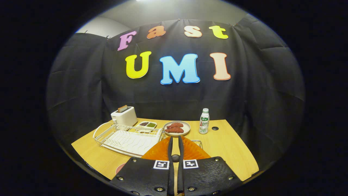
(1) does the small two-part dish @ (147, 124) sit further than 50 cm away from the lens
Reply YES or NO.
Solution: YES.
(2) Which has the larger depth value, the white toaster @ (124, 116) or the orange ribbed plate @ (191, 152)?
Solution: The white toaster.
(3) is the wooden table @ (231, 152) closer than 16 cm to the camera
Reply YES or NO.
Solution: NO.
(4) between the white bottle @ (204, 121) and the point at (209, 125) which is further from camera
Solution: The point at (209, 125).
